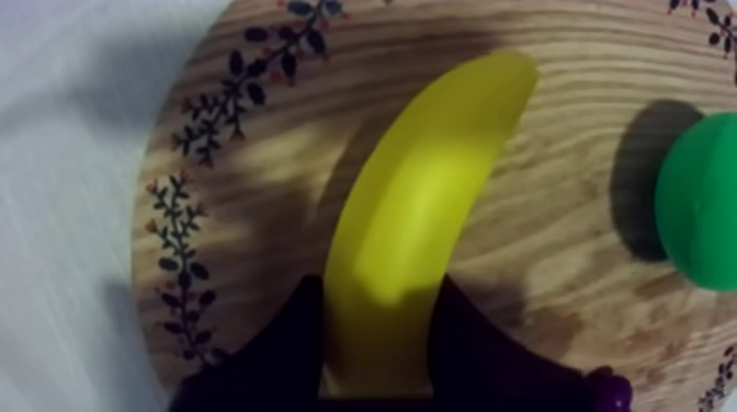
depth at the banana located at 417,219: 10 cm
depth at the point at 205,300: 15 cm
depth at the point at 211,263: 15 cm
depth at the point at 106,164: 15 cm
